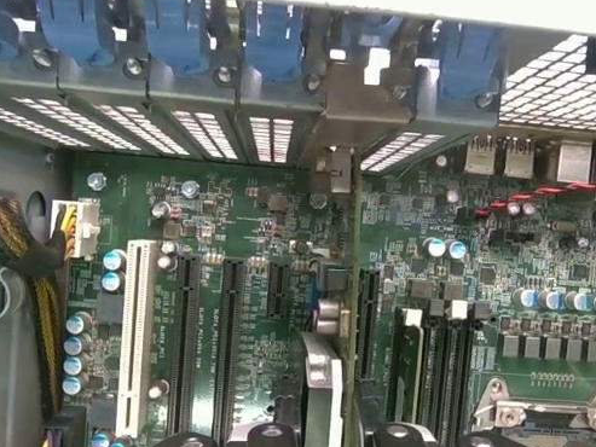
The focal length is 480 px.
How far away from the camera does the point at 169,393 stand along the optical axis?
0.21 metres

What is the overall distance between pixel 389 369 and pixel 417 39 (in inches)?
6.19

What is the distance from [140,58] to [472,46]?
7.2cm

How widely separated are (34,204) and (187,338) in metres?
0.09

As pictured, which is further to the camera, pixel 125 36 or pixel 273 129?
pixel 273 129

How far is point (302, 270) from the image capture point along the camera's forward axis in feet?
0.72

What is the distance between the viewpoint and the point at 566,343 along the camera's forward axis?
220 millimetres

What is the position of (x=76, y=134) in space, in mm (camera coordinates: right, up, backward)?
(-80, 32, -174)

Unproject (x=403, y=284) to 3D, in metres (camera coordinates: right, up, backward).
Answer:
(0.049, -0.029, -0.222)

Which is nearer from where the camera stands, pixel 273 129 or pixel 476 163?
pixel 273 129

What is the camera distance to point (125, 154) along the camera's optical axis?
0.22 meters

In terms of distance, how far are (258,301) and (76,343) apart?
82 millimetres

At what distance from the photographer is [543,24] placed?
72mm

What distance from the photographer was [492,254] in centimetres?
22.4

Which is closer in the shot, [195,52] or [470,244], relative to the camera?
[195,52]

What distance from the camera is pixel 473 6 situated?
71 mm

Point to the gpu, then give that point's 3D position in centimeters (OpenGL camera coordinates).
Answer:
[320, 434], at (0.7, -6.2, -13.6)

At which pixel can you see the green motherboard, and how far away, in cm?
(223, 253), 21.9 cm

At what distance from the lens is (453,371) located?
0.724 feet
